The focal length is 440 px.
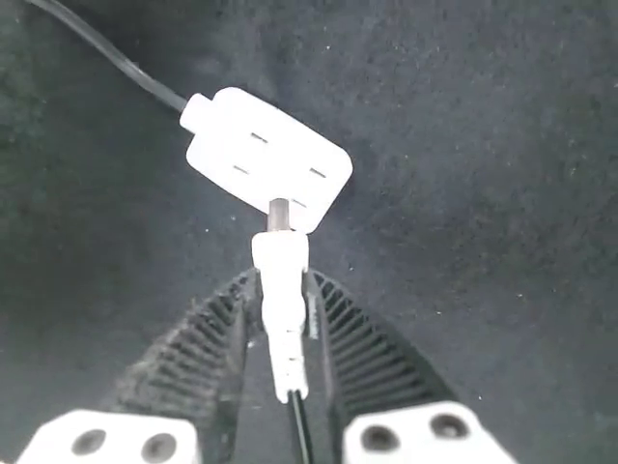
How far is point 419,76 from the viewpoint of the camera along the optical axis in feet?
0.49

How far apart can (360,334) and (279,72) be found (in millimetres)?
92

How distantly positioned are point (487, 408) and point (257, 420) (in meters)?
0.10

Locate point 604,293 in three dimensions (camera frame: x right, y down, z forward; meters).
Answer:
(0.118, 0.026, 0.172)

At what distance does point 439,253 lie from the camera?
0.549ft

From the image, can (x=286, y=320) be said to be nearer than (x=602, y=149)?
Yes

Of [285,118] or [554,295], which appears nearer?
[285,118]

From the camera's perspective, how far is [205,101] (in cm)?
14.2

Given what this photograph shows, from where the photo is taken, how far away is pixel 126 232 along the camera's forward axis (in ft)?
0.54

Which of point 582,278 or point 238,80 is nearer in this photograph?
point 238,80

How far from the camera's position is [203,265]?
16.9 cm

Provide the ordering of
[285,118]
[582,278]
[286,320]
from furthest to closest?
[582,278], [285,118], [286,320]

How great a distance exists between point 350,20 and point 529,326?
0.442 ft

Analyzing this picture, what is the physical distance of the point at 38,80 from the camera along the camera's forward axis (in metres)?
0.15

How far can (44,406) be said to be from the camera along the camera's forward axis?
0.624ft

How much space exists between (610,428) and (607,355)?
0.04 metres

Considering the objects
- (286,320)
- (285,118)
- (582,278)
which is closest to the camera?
(286,320)

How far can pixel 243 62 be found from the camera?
5.78 inches

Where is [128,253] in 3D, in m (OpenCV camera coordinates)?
(-0.067, 0.011, 0.168)

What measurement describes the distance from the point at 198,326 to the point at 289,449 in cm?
12.0

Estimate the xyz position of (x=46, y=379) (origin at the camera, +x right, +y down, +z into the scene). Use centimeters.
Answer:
(-10.9, 6.5, 18.6)

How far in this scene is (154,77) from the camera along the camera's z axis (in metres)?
0.15

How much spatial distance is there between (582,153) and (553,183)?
0.045ft
